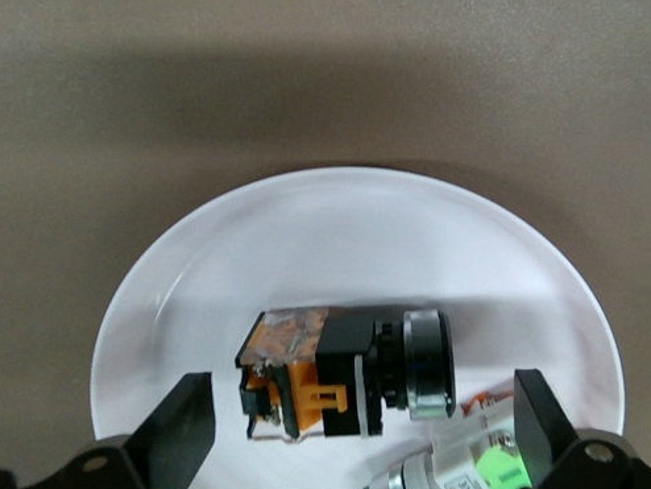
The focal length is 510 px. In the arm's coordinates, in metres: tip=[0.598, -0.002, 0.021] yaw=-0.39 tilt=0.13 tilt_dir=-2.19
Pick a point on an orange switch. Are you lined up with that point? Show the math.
Orange switch: at (348, 374)
Going straight down, the gripper lands at: (363, 380)
Error right in the image ≈ -0.004 m
Error up in the image ≈ 0.007 m
Image right, in the arm's axes = (cos(yaw), sin(yaw)) = (cos(-0.39), sin(-0.39)) = (0.925, -0.380)
Image up, in the arm's axes = (-sin(yaw), cos(yaw)) = (0.380, 0.925)
Move = error right × image right + error up × image up = -0.004 × (0.925, -0.380) + 0.007 × (0.380, 0.925) = (-0.001, 0.008) m
Goal = tip + move = (0.598, -0.002) + (-0.001, 0.008) = (0.597, 0.006) m
Distance to move = √((-0.001)² + 0.008²) = 0.008 m
Lined up (within 0.02 m)? 0.008 < 0.02, so yes
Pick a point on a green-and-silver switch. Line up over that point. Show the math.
Green-and-silver switch: at (453, 475)
Going straight down, the gripper lands at: (363, 380)
Error right in the image ≈ 0.030 m
Error up in the image ≈ -0.035 m
Image right, in the arm's axes = (cos(yaw), sin(yaw)) = (cos(-0.39), sin(-0.39)) = (0.925, -0.380)
Image up, in the arm's axes = (-sin(yaw), cos(yaw)) = (0.380, 0.925)
Move = error right × image right + error up × image up = 0.030 × (0.925, -0.380) + (-0.035) × (0.380, 0.925) = (0.014, -0.044) m
Goal = tip + move = (0.598, -0.002) + (0.014, -0.044) = (0.612, -0.046) m
Distance to move = √(0.014² + (-0.044)²) = 0.046 m
Lined up before the move (within 0.02 m)? 0.046 ≥ 0.02, so no
